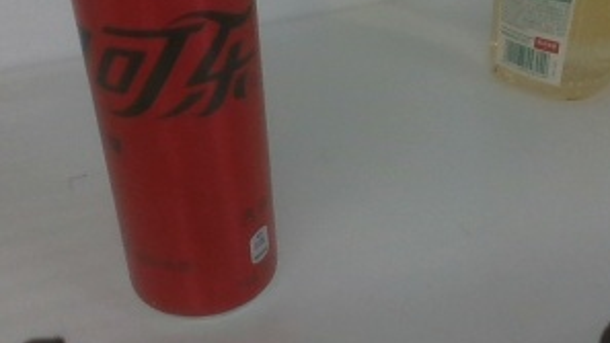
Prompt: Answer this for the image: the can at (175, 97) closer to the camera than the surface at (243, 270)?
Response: yes

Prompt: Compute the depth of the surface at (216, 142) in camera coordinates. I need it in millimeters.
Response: 293 millimeters

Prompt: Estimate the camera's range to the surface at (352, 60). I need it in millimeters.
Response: 524 millimeters

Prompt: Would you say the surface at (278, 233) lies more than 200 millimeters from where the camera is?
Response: yes

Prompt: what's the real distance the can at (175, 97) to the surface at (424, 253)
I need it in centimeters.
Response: 14.1 centimeters

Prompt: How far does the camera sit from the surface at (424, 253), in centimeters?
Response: 37.4 centimeters

